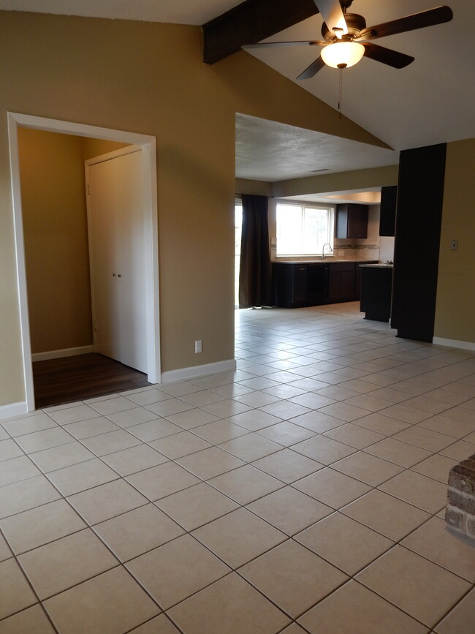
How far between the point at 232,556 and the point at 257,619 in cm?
33

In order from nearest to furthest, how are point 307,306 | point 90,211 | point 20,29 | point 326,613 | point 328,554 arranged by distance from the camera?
point 326,613 → point 328,554 → point 20,29 → point 90,211 → point 307,306

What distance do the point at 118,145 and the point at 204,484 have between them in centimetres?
340

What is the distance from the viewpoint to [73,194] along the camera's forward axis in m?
5.06

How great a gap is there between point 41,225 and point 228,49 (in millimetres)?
2588

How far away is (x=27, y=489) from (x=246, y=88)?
3864 mm

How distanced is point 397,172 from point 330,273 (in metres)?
3.08

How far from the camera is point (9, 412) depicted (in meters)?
3.37

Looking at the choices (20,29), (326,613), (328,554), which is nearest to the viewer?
(326,613)

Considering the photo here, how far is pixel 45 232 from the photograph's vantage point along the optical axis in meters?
4.89

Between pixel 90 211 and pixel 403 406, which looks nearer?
pixel 403 406

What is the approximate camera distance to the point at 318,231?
34.2ft

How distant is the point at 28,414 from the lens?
3.42 m

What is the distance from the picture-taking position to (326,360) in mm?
5141

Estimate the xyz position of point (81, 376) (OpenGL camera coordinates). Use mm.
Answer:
(-1508, -572, -4438)

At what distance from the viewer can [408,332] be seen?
247 inches

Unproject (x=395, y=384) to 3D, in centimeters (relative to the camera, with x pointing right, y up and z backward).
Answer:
(147, -62, -426)

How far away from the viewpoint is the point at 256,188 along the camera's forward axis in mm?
8953

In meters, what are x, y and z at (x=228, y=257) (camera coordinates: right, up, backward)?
(-0.09, 0.60, -4.57)

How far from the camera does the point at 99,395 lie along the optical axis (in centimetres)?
390

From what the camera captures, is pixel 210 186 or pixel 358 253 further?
pixel 358 253

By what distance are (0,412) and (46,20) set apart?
110 inches

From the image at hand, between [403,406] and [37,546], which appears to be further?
[403,406]
